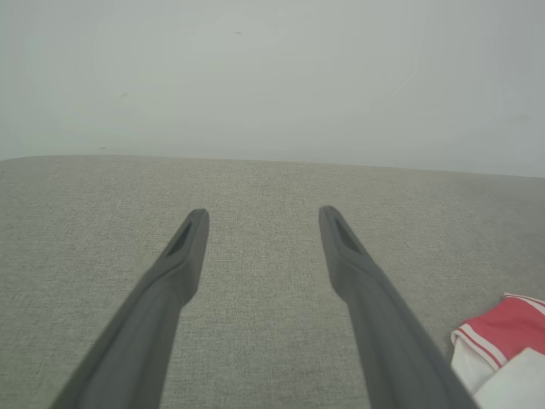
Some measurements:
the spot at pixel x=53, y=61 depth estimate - 46.1 cm
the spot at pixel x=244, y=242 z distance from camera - 26.5 cm
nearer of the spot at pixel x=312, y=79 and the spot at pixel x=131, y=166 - the spot at pixel x=131, y=166
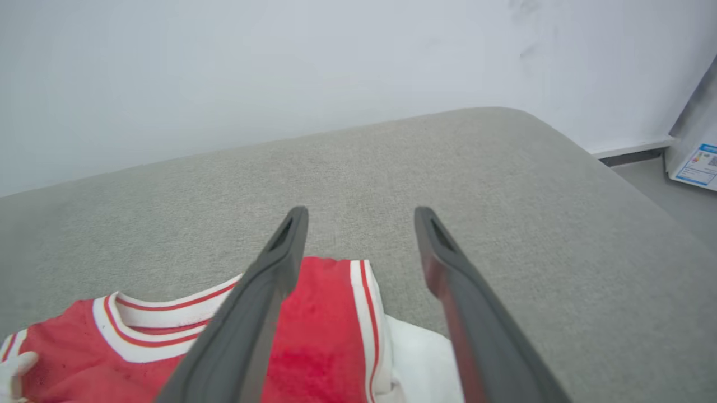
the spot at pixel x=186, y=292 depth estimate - 22.7 cm
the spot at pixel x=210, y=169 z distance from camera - 37.9 cm
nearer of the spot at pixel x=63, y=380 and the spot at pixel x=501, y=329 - the spot at pixel x=501, y=329
